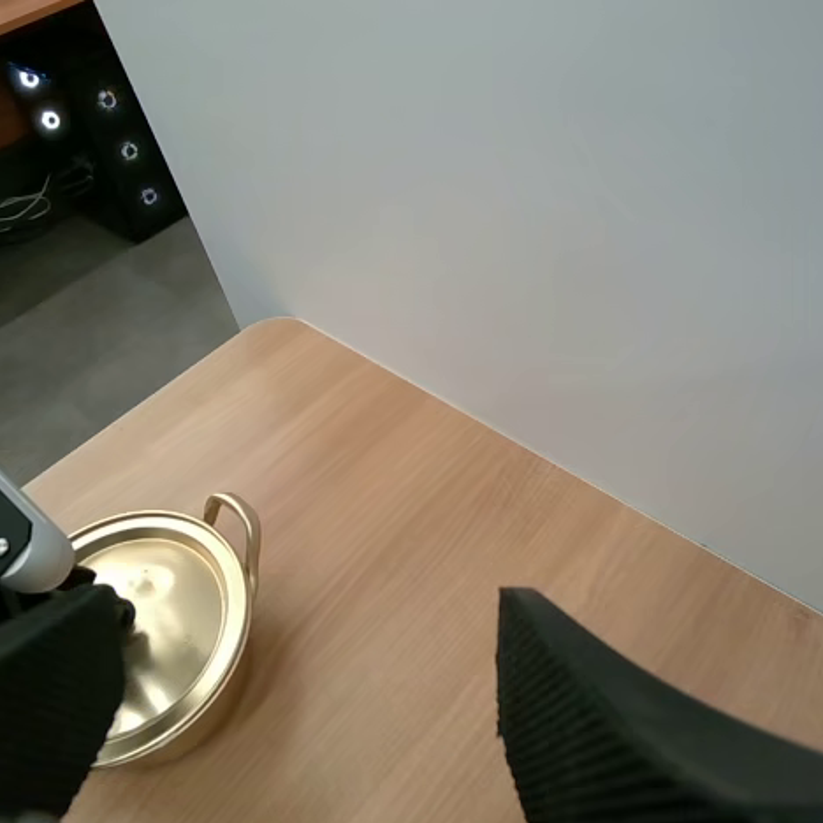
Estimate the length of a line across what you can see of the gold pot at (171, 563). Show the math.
Actual size ≈ 15.3 cm
Edges: (163, 512), (188, 748)
Size in the image = √((188 − 163)² + (748 − 512)²) = 237 px
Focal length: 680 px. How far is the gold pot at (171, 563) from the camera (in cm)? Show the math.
Depth = focal length × actual size / size in the image = 680 × 15.3 / 237 = 43.9 cm
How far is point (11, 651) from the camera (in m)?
0.08
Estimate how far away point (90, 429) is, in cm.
181.0
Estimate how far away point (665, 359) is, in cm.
40.1
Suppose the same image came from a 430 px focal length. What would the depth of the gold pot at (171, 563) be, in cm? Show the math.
Depth = focal length × actual size / size in the image = 430 × 15.3 / 237 = 27.8 cm
